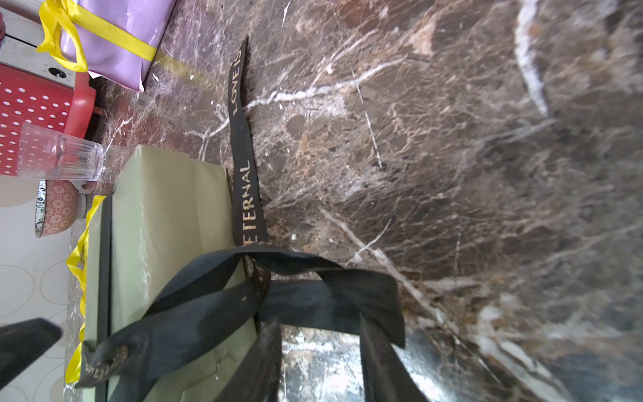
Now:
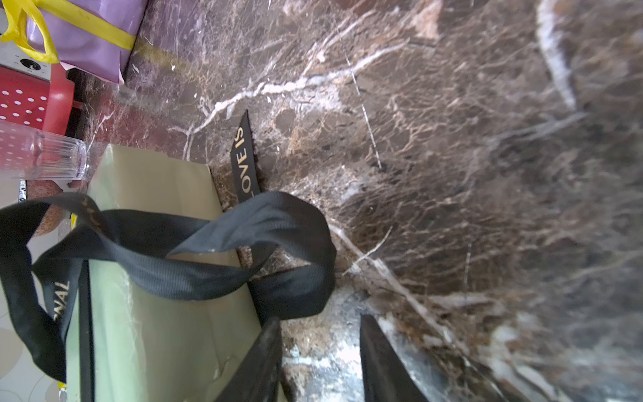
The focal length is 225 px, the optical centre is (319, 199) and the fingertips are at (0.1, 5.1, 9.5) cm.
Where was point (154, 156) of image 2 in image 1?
[177, 156]
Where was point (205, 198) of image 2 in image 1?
[219, 197]
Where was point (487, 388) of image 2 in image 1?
[475, 363]
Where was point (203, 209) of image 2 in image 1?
[217, 208]
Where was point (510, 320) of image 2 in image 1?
[494, 301]
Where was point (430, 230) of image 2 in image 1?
[424, 222]
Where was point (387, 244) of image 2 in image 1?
[386, 235]
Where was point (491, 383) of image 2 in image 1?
[478, 359]
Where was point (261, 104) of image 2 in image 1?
[273, 110]
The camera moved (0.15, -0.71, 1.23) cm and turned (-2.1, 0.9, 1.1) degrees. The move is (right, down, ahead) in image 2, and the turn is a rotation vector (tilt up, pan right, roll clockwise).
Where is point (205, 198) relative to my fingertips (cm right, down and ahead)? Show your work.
Match in image 1: (219, 197)
Lens distortion: small
Corrected for the turn = (219, 197) rotated by (2.1, -0.9, -1.1) degrees = (215, 191)
Shift in x = 215 - 205 = 10 px
Pixels from centre = 215 - 319 = -104 px
Depth = (focal length * move right - pixels from centre * move ahead) / shift = (225 * 0.15 - (-104) * 1.23) / 10 = (33.75 - (-127.92)) / 10 = 161.67 / 10 = 16.2 cm
Right of the camera = (x - centre x) * depth / focal length = (205 - 319) * 16.2 / 225 = -8.2 cm
Down from the camera = (y - centre y) * depth / focal length = (198 - 199) * 16.2 / 225 = -0.1 cm
Offset = (right, down, depth) - fingertips = (-8.2, -0.1, 16.2) - (0.1, 5.1, 9.5) = (-8.3, -5.2, 6.7) cm
Between the fingers? no
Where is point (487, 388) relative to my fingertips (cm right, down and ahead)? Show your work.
Match in image 1: (475, 363)
Lens distortion: small
Corrected for the turn = (475, 363) rotated by (2.1, -0.9, -1.1) degrees = (469, 346)
Shift in y = 346 - 388 = -42 px
Pixels from centre = 346 - 199 = 147 px
Depth = (focal length * move down - pixels from centre * move ahead) / shift = (225 * (-0.71) - 147 * 1.23) / (-42) = (-159.75 - 180.81) / (-42) = -340.56 / (-42) = 8.1 cm
Right of the camera ~ 6.1 cm
Down from the camera ~ 6.4 cm
Offset = (right, down, depth) - fingertips = (6.1, 6.4, 8.1) - (0.1, 5.1, 9.5) = (6.0, 1.3, -1.4) cm
Between the fingers? no
